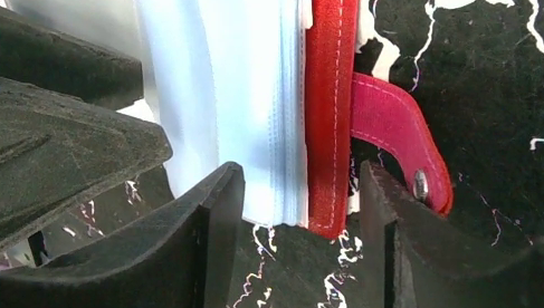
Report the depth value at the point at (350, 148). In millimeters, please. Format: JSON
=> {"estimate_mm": 153}
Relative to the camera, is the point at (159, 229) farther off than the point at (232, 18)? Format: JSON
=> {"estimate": false}
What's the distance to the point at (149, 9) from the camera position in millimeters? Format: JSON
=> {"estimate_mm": 167}
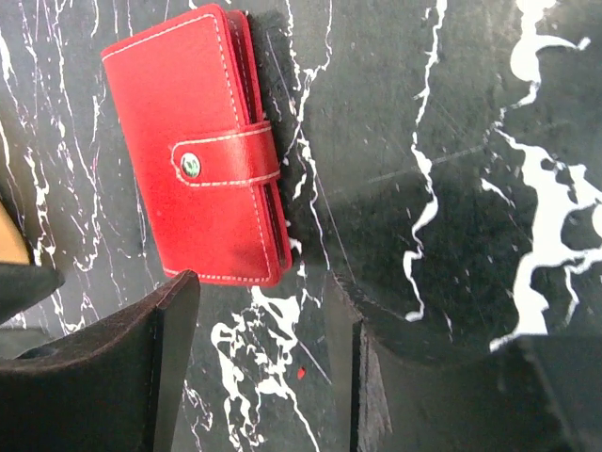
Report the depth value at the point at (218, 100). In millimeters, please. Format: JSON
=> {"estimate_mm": 143}
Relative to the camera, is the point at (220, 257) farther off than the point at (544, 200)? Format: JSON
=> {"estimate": true}
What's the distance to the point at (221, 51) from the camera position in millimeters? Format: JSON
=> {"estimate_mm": 137}
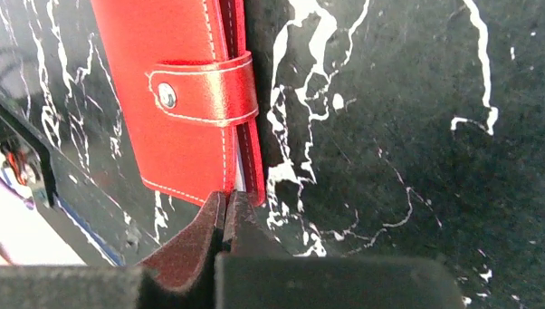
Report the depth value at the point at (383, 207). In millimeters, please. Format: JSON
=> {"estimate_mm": 130}
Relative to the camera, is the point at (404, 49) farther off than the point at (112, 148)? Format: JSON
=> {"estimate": false}
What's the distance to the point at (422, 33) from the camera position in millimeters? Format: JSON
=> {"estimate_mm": 102}
